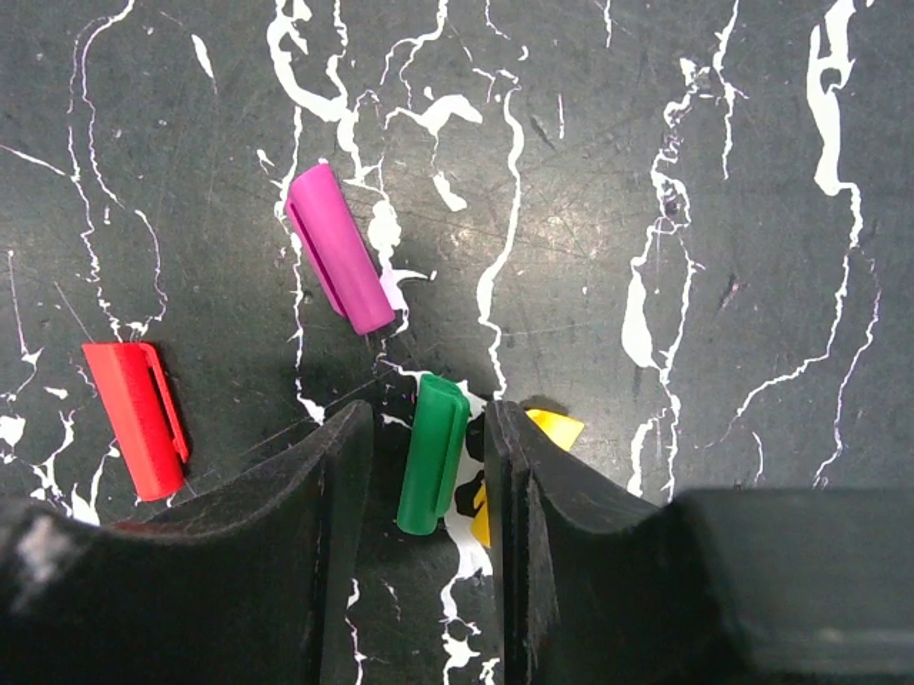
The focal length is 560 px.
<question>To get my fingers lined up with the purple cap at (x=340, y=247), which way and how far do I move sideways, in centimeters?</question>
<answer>2.0cm left, approximately.</answer>
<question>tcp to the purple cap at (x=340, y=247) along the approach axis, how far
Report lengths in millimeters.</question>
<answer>24mm or so.</answer>
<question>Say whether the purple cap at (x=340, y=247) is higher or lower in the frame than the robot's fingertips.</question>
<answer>The purple cap at (x=340, y=247) is higher in the frame.</answer>
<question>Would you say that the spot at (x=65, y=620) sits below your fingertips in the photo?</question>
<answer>Yes.</answer>
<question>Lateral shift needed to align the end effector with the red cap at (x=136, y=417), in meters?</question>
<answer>Estimate: 0.071m left.</answer>
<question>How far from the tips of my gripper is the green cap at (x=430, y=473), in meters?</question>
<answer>0.016m from the fingertips.</answer>
